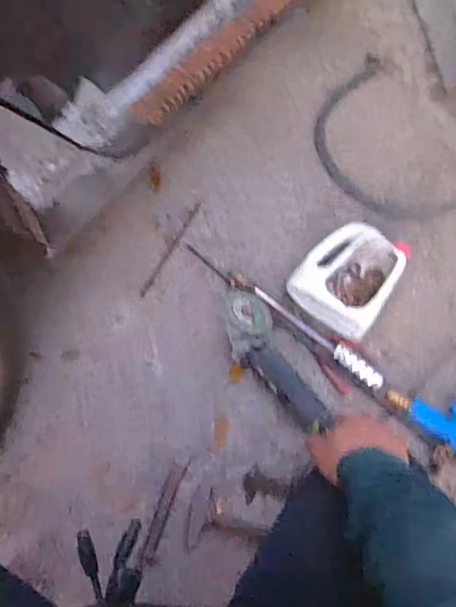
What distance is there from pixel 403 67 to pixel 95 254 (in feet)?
3.385

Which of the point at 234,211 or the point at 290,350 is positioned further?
the point at 234,211

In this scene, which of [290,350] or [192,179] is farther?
[192,179]

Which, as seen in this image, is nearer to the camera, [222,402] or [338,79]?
[222,402]

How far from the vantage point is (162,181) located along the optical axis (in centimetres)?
118.4

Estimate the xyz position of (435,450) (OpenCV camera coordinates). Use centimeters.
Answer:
(36.2, 25.7, 89.3)

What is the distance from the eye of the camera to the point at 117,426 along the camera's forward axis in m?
0.904

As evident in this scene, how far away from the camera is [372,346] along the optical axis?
1013 millimetres

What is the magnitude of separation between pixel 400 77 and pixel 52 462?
131.6cm

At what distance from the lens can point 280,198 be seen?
46.41 inches

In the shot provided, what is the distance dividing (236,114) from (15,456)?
954 mm

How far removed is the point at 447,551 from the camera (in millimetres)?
398

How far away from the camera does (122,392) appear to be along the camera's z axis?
934 millimetres

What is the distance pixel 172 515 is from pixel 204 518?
52 millimetres

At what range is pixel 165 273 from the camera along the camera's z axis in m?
1.060

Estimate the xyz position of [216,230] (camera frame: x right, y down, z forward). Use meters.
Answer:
(-0.026, -0.160, 1.127)

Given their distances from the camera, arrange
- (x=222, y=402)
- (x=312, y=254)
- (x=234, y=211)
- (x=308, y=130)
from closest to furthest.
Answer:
(x=222, y=402)
(x=312, y=254)
(x=234, y=211)
(x=308, y=130)

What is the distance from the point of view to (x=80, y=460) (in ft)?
2.856

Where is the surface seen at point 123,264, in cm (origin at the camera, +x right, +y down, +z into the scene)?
(-21.6, -8.1, 105.7)

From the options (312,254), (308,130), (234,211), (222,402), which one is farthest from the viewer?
(308,130)

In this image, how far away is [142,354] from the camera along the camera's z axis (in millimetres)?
974

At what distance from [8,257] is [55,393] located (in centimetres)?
33.5

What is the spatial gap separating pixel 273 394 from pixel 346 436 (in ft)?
1.017
